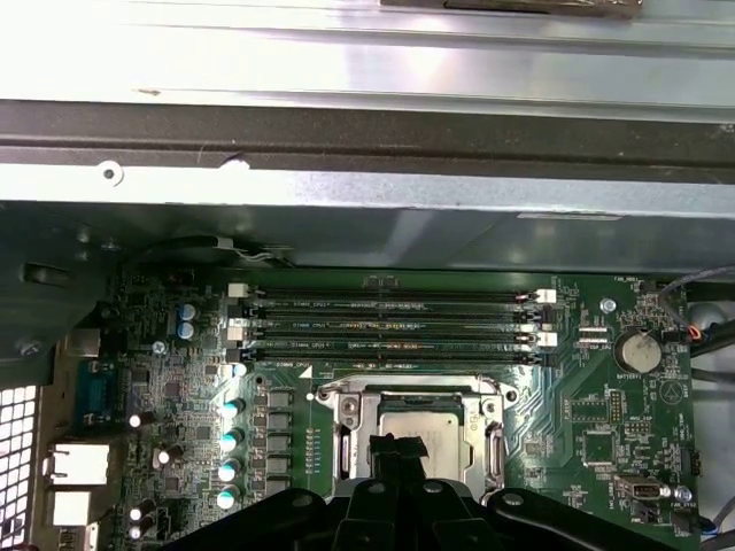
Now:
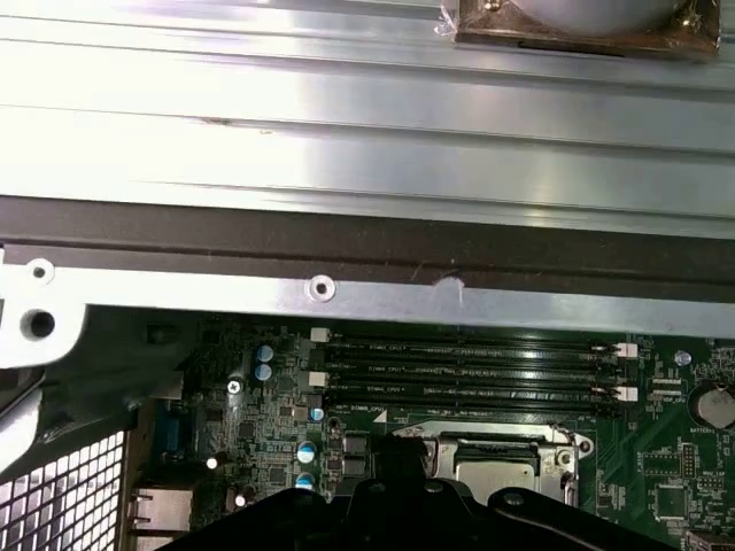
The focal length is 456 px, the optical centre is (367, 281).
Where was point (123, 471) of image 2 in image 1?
[36, 426]
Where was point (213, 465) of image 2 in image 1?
[136, 423]
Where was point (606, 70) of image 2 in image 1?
[532, 28]
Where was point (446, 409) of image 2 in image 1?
[370, 362]
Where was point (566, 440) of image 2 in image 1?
[492, 389]
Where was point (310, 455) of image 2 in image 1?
[233, 411]
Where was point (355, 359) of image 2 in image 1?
[278, 316]
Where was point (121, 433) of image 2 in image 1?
[32, 388]
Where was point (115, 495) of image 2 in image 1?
[26, 449]
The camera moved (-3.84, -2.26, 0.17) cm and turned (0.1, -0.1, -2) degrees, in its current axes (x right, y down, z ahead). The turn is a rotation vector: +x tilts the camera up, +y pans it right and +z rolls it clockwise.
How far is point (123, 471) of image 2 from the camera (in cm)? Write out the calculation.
Match in image 1: (36, 426)
Lens distortion: small
With the camera's turn undone = (36, 426) rotated by (-0.1, 0.1, 2) degrees = (32, 415)
Disparity in x = 32 - 123 = -91 px
Pixels from centre = 32 - 367 = -335 px
Depth = (focal length × move right - pixels from centre × move ahead) / disparity = (456 × (-3.84) - (-335) × 0.17) / (-91) = (-1751.04 - (-56.95)) / (-91) = -1694.09 / (-91) = 18.6 cm
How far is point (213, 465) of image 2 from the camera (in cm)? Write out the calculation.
Match in image 1: (136, 423)
Lens distortion: small
With the camera's turn undone = (136, 423) rotated by (-0.1, 0.1, 2) degrees = (132, 416)
Disparity in x = 132 - 213 = -81 px
Pixels from centre = 132 - 367 = -235 px
Depth = (focal length × move right - pixels from centre × move ahead) / disparity = (456 × (-3.84) - (-235) × 0.17) / (-81) = (-1751.04 - (-39.95)) / (-81) = -1711.09 / (-81) = 21.1 cm
